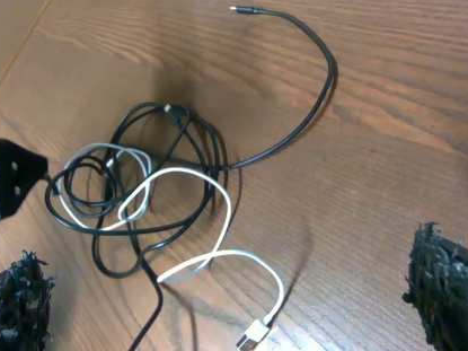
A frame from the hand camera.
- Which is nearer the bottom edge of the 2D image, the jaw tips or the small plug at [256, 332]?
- The small plug at [256, 332]
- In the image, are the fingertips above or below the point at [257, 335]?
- Above
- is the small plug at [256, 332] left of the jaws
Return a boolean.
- False
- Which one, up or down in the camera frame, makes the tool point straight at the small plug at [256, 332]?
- Down
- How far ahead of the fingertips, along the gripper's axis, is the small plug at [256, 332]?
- Approx. 0.126 meters
